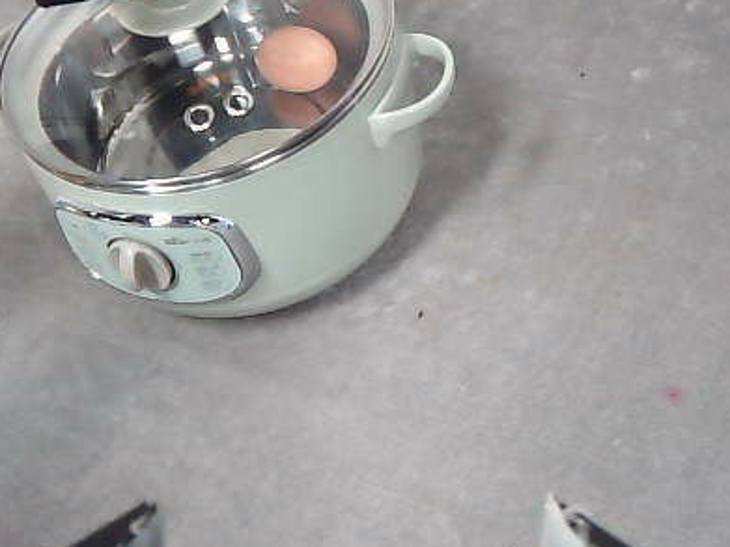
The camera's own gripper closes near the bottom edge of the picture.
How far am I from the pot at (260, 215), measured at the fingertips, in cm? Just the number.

34.3

